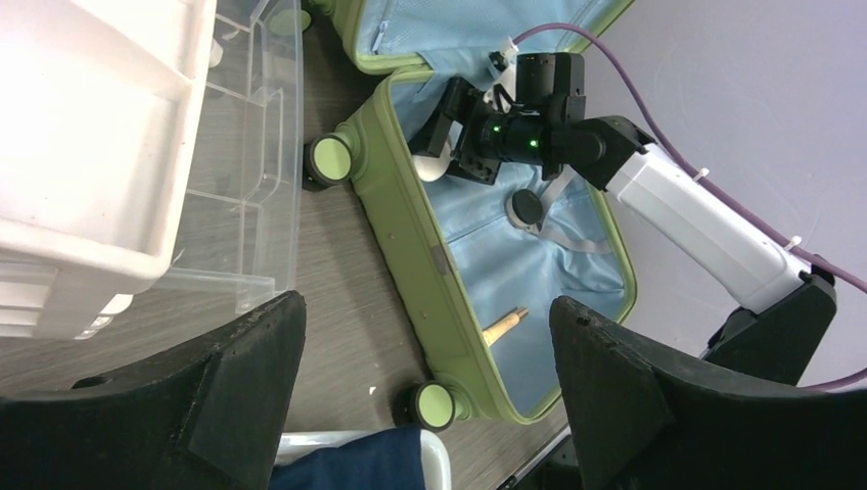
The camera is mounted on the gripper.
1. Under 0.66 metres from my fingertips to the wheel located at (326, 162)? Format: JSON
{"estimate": true}
